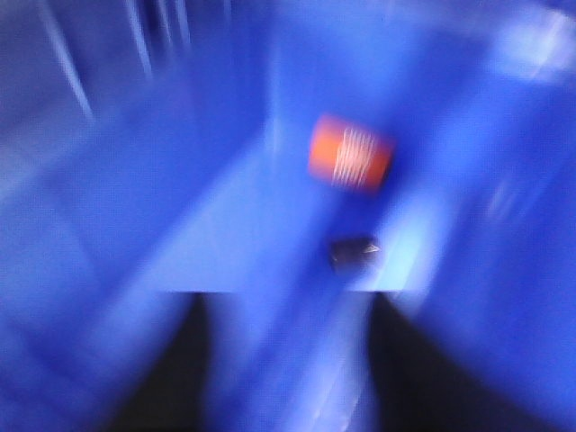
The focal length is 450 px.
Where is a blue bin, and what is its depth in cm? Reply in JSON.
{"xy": [134, 206], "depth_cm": 33.5}
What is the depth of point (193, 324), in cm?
9.8
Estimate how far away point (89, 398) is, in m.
0.31
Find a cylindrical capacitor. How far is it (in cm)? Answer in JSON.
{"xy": [352, 253], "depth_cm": 37.8}
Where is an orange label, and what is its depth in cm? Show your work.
Pixel: (350, 152)
Edge pixels: (311, 140), (386, 172)
Size in the image = sqrt((386 - 311)^2 + (172 - 140)^2) = 82 px
True size: about 7.8 cm
Depth = focal length * true size / size in the image = 450 * 7.8 / 82 = 42.8 cm
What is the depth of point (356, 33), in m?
0.39
